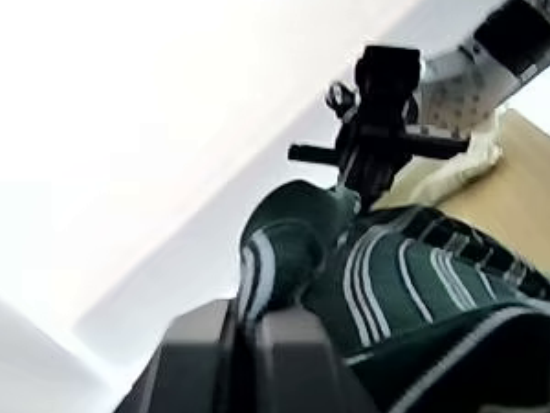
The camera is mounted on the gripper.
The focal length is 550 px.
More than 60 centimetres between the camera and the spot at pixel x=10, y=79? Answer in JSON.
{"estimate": true}

